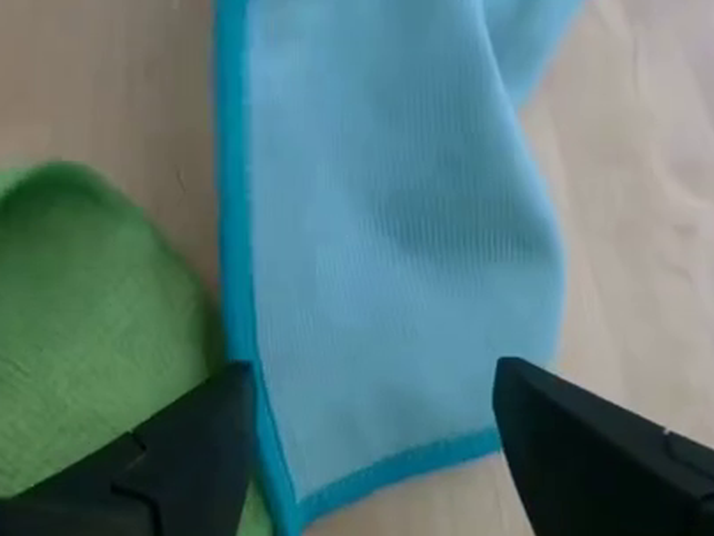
depth from camera for the spot at (543, 313)
A) 156 mm B) 343 mm C) 105 mm D) 231 mm
A)
Find the distance between the spot at (504, 324) and the spot at (543, 313). Roughly is fine.
13 mm.
The spot at (531, 427) is how far from the spot at (591, 195)?
A) 87 mm B) 130 mm
B)
